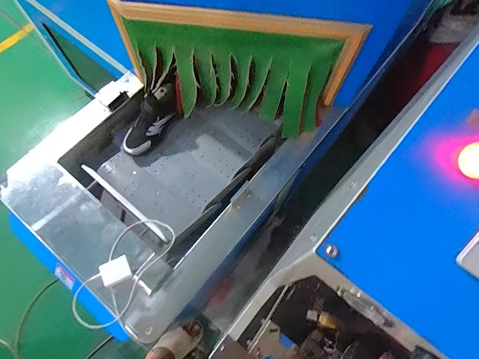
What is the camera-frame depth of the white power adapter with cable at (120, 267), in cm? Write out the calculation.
Opposite edges: (158, 220), (83, 326)
True span across the view ≈ 30.6 cm
Apparent span = √((158 − 83)² + (326 − 220)²) = 130 px
Focal length ≈ 310 px
Depth = focal length × true span / apparent span = 310 × 30.6 / 130 = 73.0 cm
